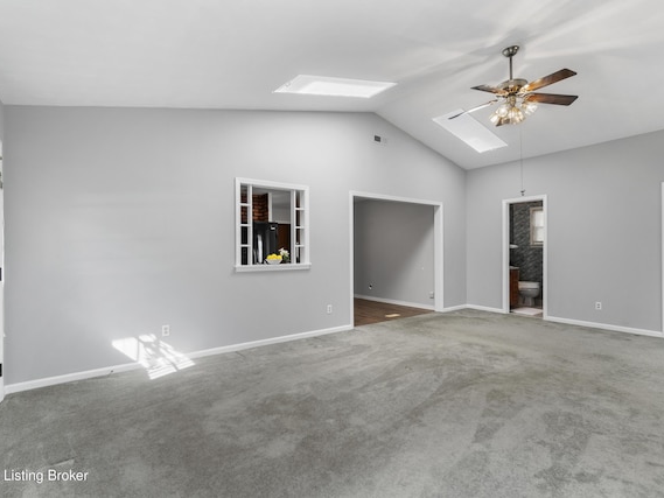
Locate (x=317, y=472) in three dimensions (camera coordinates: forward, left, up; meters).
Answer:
(2.00, 0.08, -1.21)

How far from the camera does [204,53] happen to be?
9.10 ft

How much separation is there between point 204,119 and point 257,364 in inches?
108

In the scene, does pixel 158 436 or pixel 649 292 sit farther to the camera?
pixel 649 292

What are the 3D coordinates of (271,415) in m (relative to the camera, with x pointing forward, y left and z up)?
(2.68, 0.44, -1.21)

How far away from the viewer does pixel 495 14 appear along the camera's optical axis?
9.48 ft

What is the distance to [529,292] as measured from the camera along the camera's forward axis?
291 inches

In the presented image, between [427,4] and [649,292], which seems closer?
[427,4]

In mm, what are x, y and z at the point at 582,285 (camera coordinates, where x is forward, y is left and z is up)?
(5664, -3824, -552)

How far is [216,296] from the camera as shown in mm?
4204

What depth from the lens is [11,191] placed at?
10.5 ft

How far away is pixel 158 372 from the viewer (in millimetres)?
3605

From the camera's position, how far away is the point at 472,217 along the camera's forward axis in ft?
23.4

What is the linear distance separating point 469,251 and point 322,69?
4.93m

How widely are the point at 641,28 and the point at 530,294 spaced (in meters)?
5.26

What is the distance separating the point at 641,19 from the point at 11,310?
5.81m

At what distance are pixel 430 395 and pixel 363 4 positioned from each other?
2.94m

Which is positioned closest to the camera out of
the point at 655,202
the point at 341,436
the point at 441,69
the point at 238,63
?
the point at 341,436

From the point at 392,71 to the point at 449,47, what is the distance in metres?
0.59

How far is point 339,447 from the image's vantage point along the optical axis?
88.7 inches

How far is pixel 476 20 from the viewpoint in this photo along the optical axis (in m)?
2.95

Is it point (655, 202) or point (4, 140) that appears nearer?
point (4, 140)

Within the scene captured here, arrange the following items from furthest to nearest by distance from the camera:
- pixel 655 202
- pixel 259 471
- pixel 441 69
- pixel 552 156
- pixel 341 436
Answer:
pixel 552 156
pixel 655 202
pixel 441 69
pixel 341 436
pixel 259 471
